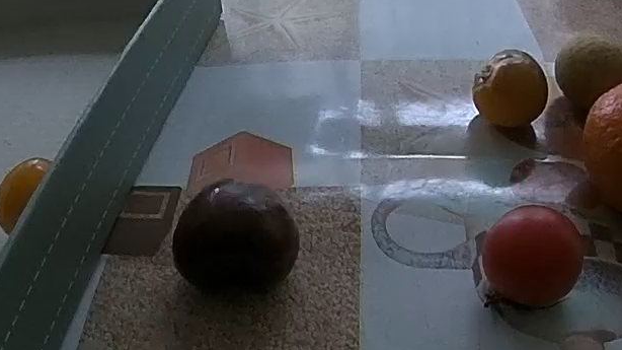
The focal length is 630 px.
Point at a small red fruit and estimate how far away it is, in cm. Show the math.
Location: (535, 249)
Opposite edges: (532, 205), (532, 306)
Size in the image = 306 - 205 = 101 px
Physical size: about 2.2 cm
Depth = focal length * physical size / size in the image = 630 * 2.2 / 101 = 13.7 cm
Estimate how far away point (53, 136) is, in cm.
19.3
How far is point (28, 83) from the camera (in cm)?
21.7
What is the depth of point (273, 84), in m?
0.204
